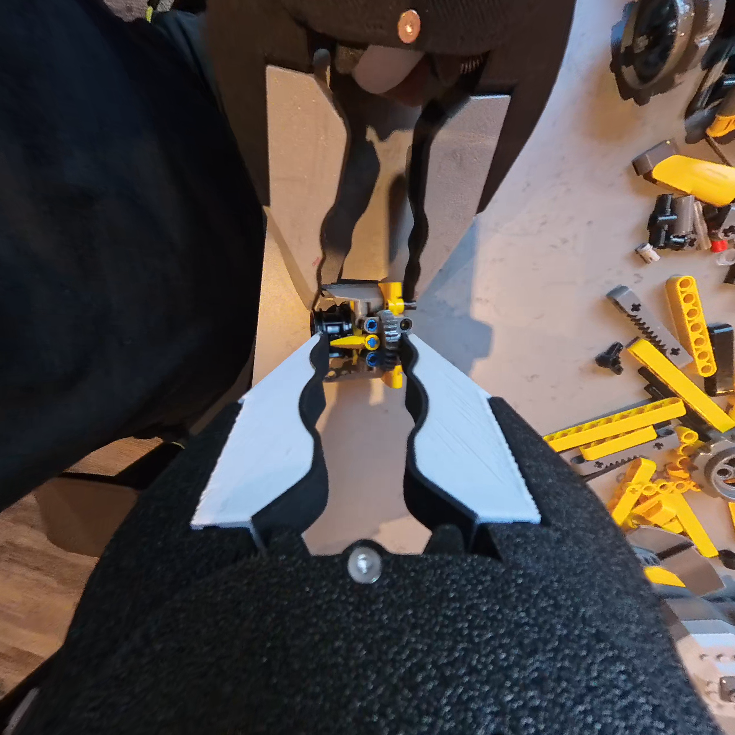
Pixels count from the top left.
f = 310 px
Check if the spot at (450, 501) is closer to camera than the spot at (639, 121). (Y/N)
=> Y
I'd like to know how much farther the spot at (25, 567) is than the spot at (320, 350) from where the camera is. Roughly is fine. Reply in plain English.
=> The spot at (25, 567) is farther by 1.34 meters.
How far apart are the spot at (639, 121) and the spot at (153, 4) in real space, point to point? Roughly is fine. Reply in plain English.
=> Roughly 0.38 meters in a straight line.
Work out which of the spot at (297, 565) and the spot at (153, 4) is closer to the camera. Reply in plain English.
=> Looks like the spot at (297, 565).
Distance of the spot at (128, 645) from the lens? Roughly is fine. Reply in plain English.
=> It's 0.04 meters away.
Compute the norm of the vector from the spot at (320, 350) to the spot at (297, 565). Roughly is fine. Reply in plain English.
=> Around 0.08 meters, point to point.
What distance is there between the spot at (128, 645) and the spot at (25, 567)? Roughly is fine. Reply in plain English.
=> My estimate is 2.31 meters.
